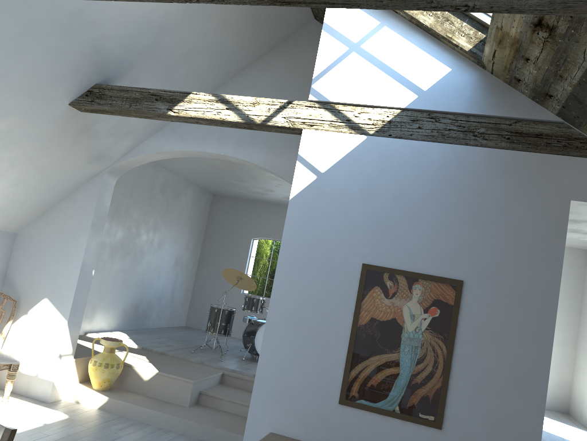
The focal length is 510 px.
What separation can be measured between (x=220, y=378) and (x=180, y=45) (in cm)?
434

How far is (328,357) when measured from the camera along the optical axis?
3.82 meters

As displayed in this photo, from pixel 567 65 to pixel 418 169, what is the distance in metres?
1.20

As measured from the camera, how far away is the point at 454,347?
3606mm

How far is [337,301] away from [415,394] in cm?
86

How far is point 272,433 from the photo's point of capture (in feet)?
12.5

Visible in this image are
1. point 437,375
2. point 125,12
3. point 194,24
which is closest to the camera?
point 437,375

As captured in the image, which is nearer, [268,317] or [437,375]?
[437,375]

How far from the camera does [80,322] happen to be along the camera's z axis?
240 inches

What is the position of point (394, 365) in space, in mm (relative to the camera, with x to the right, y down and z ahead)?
(733, 1049, 3684)

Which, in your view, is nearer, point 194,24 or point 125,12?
point 125,12

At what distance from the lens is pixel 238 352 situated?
28.6 feet

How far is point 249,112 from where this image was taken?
14.2ft

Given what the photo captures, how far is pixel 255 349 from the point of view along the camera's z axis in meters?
8.02

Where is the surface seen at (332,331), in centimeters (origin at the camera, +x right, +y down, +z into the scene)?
(30, 84, 384)

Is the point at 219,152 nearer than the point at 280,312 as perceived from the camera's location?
No

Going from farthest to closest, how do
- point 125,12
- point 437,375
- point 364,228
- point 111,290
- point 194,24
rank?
point 111,290, point 194,24, point 125,12, point 364,228, point 437,375

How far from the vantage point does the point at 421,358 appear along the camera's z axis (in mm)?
3648

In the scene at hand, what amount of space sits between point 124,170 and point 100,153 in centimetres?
53

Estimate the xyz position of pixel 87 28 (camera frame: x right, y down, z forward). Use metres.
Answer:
(-1.70, -1.59, 4.22)

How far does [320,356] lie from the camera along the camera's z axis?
383cm

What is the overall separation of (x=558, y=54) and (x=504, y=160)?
0.88m

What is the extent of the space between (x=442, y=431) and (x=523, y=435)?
1.70ft
